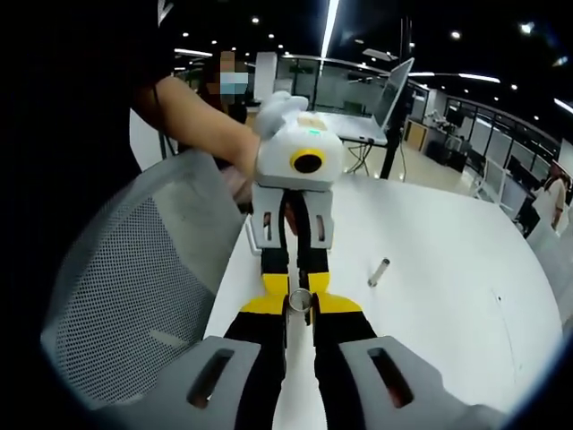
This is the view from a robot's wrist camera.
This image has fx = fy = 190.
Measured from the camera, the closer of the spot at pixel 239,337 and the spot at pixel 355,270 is the spot at pixel 239,337.
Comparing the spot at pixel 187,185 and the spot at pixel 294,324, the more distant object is the spot at pixel 187,185.
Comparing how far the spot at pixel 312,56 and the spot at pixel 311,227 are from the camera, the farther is the spot at pixel 312,56.
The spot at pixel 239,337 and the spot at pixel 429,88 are 670.0 centimeters apart.
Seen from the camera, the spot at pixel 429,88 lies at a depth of 371.8 centimeters.
